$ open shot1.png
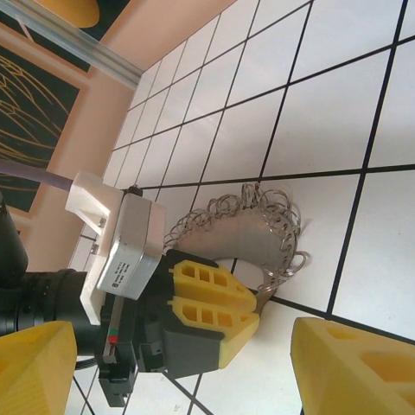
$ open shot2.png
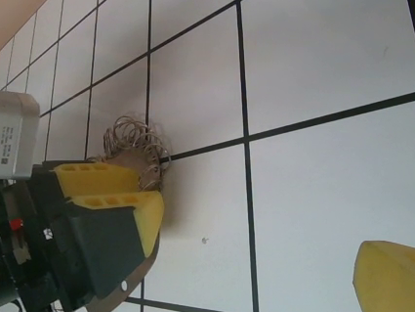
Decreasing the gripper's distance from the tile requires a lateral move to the right.
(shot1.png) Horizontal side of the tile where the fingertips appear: left
